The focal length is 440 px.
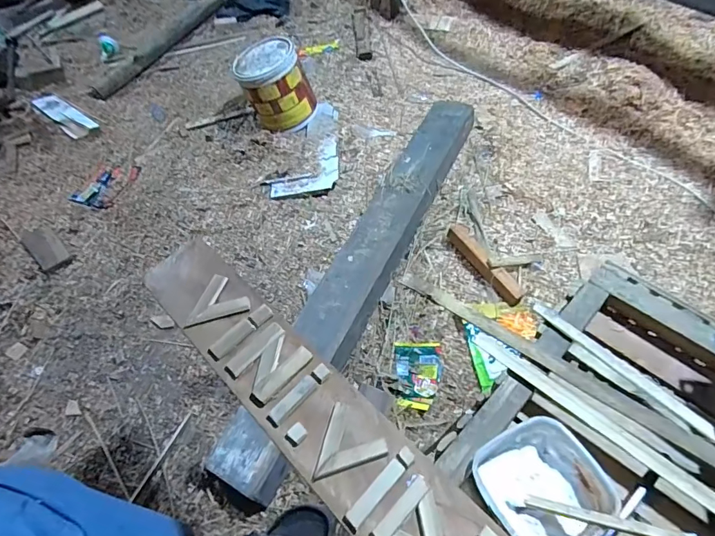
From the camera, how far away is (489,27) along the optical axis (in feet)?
4.758

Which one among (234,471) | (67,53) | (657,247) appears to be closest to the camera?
(234,471)

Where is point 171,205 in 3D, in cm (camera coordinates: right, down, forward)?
(-49.3, -16.4, 115.9)

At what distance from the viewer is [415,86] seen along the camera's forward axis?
145.6 cm

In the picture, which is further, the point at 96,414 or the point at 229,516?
the point at 96,414

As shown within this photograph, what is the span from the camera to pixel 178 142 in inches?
52.77

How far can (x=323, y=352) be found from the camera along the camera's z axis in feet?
2.635

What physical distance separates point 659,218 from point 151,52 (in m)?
1.692

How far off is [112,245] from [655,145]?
137.0cm

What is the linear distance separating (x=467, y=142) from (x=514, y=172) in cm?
16.5

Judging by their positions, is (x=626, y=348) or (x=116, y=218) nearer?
(x=626, y=348)

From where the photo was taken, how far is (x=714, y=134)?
1.044m

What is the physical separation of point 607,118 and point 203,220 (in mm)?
1091

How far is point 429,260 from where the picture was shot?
982 mm

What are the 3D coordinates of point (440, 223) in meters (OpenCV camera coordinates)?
(0.195, -0.104, 1.034)

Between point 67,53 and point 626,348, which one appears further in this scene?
point 67,53

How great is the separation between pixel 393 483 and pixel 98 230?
3.461 feet

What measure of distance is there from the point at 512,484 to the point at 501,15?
4.941 ft

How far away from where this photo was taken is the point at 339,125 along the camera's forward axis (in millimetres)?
1262

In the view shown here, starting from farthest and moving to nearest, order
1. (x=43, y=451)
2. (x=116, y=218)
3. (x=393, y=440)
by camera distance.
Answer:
(x=116, y=218) > (x=43, y=451) > (x=393, y=440)

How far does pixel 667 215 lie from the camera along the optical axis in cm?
99.8

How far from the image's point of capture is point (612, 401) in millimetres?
398

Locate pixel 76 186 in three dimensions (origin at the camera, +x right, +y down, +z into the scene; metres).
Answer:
(-0.778, -0.225, 1.214)
